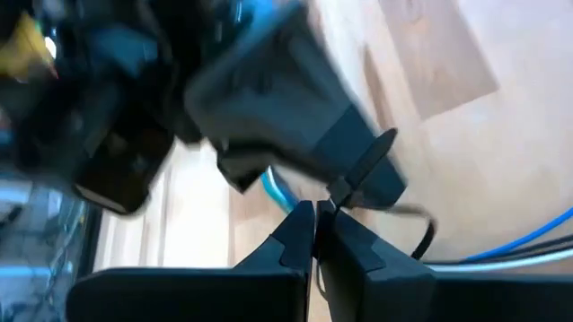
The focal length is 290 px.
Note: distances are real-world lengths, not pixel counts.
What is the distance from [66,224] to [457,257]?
11.648 feet

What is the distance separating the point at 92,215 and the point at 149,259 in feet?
0.660

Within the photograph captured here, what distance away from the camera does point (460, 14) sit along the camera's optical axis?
18.7 centimetres

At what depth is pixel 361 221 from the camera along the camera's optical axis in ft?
0.629

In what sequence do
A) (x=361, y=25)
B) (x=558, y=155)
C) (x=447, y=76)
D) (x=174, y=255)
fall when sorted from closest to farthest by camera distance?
(x=558, y=155) < (x=447, y=76) < (x=361, y=25) < (x=174, y=255)

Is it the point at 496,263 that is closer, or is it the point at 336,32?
the point at 496,263

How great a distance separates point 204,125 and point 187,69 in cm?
2.2

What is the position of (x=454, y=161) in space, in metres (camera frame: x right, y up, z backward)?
(0.097, 0.000, -0.166)

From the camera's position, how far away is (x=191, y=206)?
32.1cm

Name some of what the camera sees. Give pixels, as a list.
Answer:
- ziptie (340, 189)

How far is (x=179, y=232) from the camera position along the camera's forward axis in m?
0.322

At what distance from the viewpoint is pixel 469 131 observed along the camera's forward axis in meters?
0.165

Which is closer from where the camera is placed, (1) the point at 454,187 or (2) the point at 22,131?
(2) the point at 22,131

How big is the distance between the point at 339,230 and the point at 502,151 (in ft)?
0.419

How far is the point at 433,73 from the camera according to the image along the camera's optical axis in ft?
0.616

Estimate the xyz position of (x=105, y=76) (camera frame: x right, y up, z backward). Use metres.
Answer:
(-0.067, 0.031, -0.107)

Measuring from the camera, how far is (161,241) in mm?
340

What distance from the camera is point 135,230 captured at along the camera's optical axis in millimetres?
391
